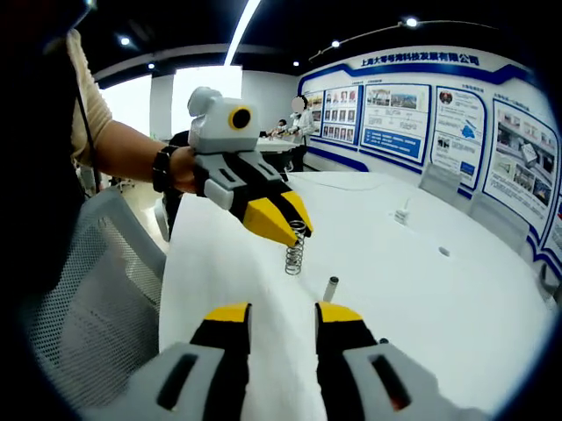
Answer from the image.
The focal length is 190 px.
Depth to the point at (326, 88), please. 3052 mm
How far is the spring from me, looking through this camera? 157 mm
